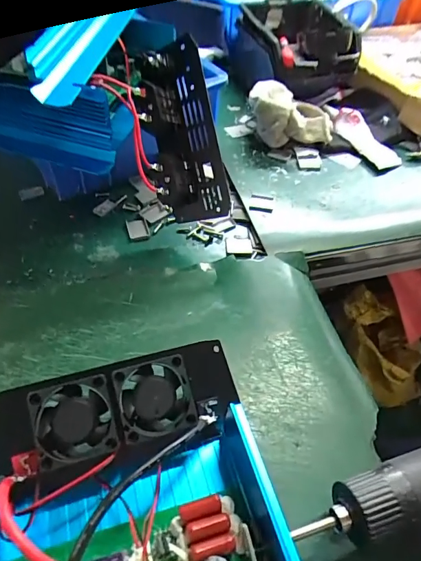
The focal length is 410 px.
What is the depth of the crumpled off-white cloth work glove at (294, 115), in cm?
46.6
